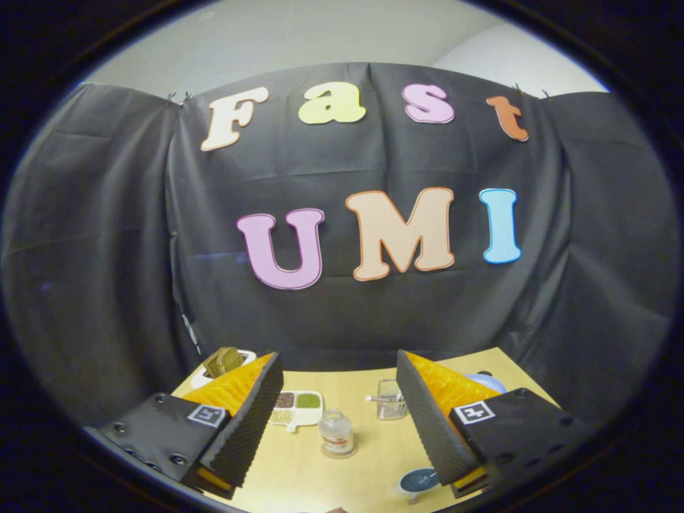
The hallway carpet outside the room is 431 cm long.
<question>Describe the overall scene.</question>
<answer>A fisheye view shows a light wooden table with a clear jar and several small containers on it, in front of a black curtain. Colourful cut-out letters are attached to the curtain. Two black and orange gripper fingers reach in from the left and right.</answer>
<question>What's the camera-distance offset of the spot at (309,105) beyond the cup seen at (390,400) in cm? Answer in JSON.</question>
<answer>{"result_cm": 20.4}</answer>
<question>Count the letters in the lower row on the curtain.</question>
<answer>There are three letters in the lower row.</answer>
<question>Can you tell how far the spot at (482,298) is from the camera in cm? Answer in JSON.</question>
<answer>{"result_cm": 75.1}</answer>
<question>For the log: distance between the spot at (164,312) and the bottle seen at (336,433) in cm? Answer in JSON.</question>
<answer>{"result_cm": 78.8}</answer>
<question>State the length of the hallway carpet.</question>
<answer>431 cm</answer>
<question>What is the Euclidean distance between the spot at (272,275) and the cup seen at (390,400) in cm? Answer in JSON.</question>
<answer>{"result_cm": 56.1}</answer>
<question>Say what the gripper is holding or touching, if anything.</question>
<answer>Nothing; it's open and empty.</answer>
